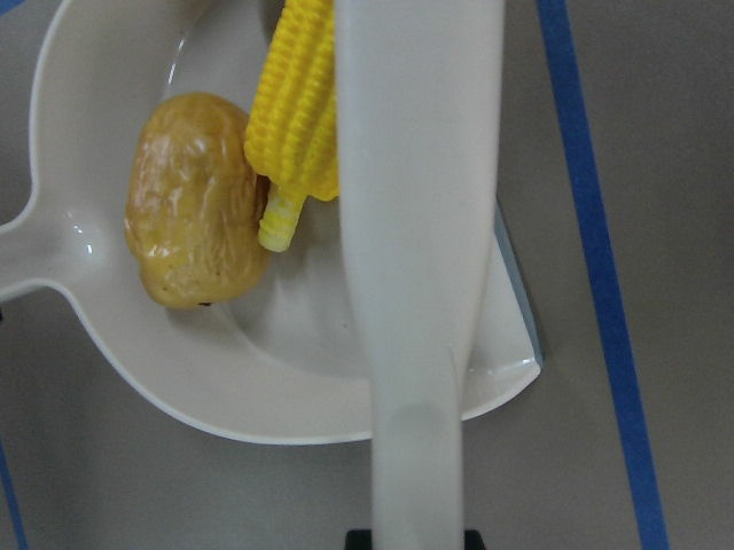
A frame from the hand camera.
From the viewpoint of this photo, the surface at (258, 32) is 23.8 centimetres away.
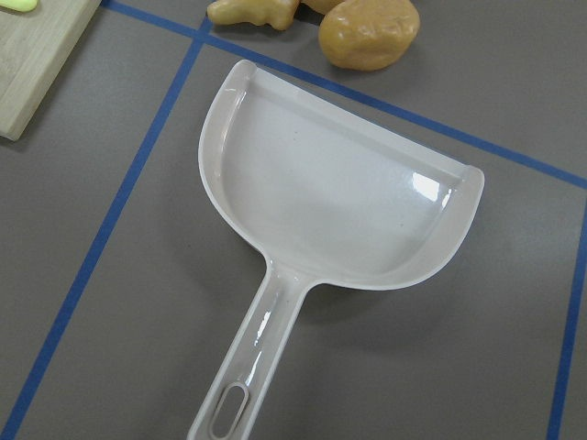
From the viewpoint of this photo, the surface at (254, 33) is 40.2 centimetres away.
